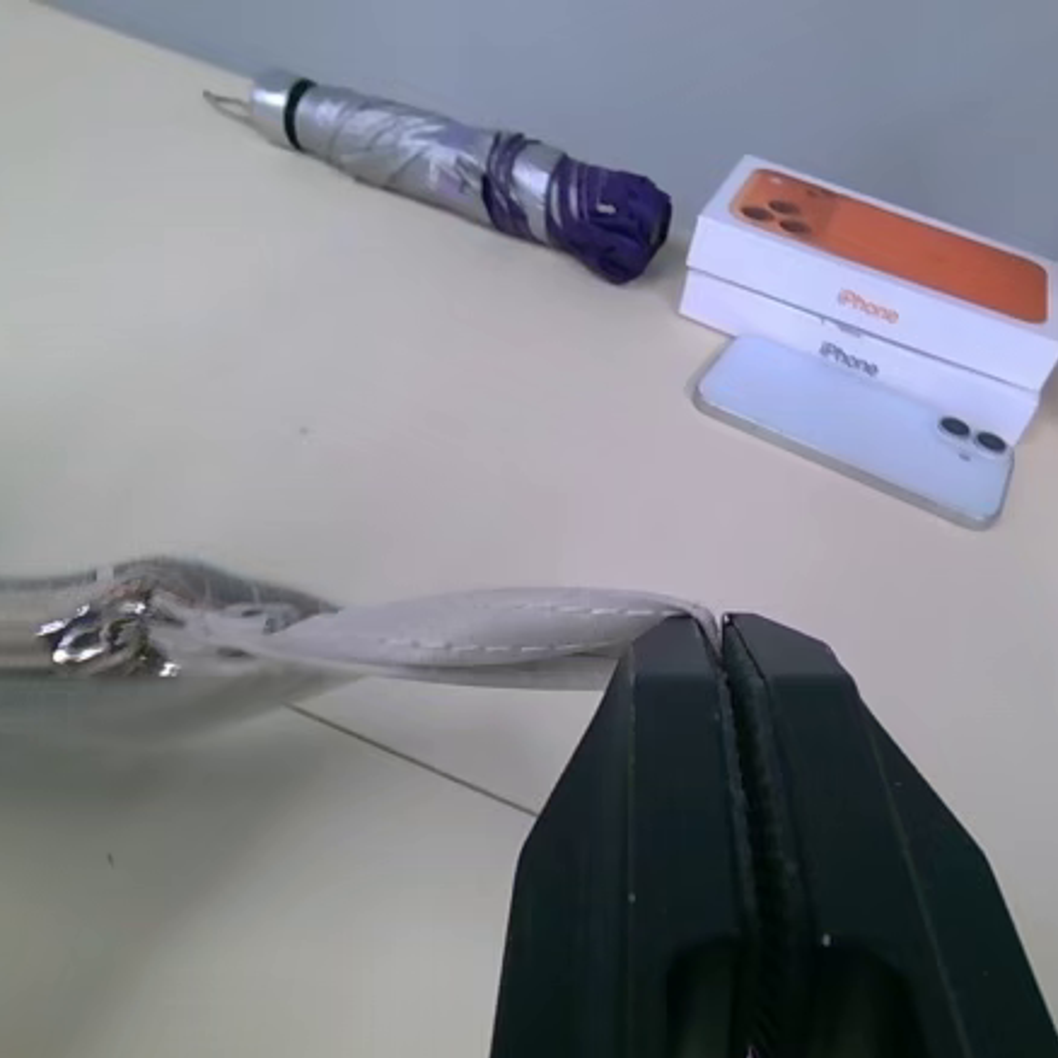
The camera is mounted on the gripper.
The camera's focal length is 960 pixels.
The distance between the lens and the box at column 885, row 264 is 47.2 centimeters.
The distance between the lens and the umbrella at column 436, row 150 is 51.6 centimeters.
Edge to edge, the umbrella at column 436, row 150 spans 4.6 centimeters.
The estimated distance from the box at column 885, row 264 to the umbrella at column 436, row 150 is 24.7 centimeters.
